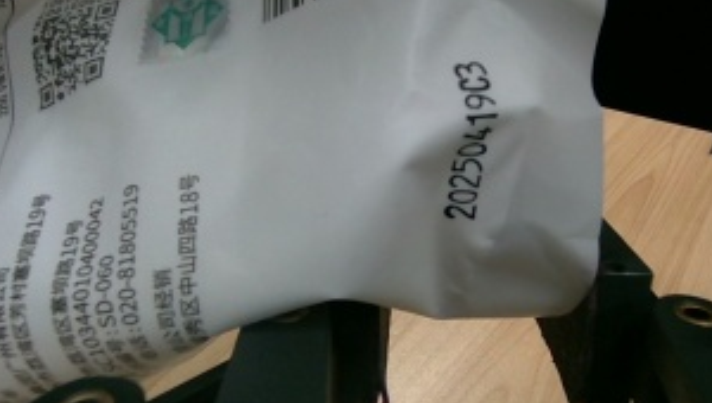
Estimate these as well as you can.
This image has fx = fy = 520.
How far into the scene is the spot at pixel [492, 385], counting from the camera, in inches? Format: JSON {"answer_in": 7.9}
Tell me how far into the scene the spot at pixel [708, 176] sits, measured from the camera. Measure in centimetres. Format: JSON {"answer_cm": 30.3}
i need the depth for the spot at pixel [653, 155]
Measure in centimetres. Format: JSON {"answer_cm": 32.8}
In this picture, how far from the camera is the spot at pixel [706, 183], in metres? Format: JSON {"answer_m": 0.297}
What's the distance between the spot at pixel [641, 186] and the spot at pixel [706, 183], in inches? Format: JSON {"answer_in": 1.6}
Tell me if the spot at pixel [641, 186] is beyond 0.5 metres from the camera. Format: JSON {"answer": false}
